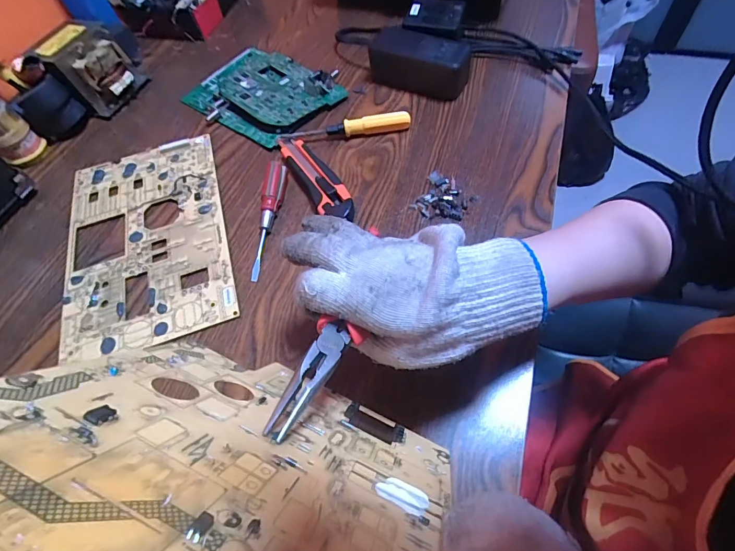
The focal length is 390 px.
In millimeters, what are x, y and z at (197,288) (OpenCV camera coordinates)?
(-168, 12, 409)

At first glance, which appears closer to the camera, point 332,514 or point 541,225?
point 332,514

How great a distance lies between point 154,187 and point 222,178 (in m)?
0.079

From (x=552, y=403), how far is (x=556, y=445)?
6.0 cm

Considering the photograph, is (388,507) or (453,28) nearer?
(388,507)

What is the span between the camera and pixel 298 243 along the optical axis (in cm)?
27.1

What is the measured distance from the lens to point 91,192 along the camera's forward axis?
1.613 feet

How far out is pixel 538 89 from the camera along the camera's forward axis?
0.491 metres

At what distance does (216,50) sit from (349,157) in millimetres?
329

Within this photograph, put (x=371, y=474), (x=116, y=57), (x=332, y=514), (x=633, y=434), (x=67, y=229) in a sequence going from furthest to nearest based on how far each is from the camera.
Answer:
(x=116, y=57)
(x=67, y=229)
(x=633, y=434)
(x=371, y=474)
(x=332, y=514)

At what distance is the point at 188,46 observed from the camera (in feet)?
2.085

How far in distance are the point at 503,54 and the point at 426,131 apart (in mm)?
176

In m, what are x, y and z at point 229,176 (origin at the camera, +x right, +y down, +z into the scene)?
(-0.164, -0.120, 0.486)

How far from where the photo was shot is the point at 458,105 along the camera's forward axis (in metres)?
0.495

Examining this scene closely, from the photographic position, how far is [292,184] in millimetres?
471

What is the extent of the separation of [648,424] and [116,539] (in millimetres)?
278

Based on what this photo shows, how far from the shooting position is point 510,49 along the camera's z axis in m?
0.522

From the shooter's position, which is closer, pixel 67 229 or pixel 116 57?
pixel 67 229

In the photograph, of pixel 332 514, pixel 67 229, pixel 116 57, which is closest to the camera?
pixel 332 514

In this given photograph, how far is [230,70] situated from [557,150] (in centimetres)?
46.9

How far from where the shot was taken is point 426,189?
441 millimetres

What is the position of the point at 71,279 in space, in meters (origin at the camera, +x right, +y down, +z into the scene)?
(-0.303, 0.003, 0.431)

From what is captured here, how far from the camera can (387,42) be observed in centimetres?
51.1
